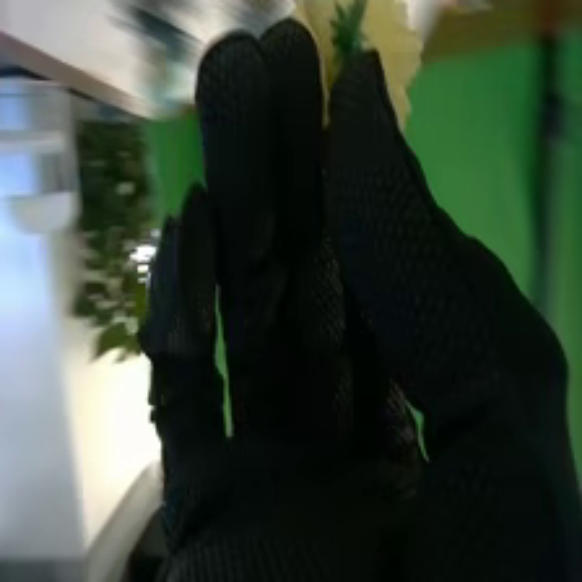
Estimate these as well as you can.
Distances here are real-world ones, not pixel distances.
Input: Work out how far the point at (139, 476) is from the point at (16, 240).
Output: 168 centimetres
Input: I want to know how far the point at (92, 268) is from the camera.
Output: 255 centimetres
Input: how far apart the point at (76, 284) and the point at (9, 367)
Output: 58 centimetres
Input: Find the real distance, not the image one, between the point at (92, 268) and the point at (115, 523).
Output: 138 centimetres
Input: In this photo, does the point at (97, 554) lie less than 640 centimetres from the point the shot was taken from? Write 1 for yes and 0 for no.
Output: 1
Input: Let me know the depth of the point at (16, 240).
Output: 224 centimetres
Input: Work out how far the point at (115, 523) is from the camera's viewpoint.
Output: 277 centimetres
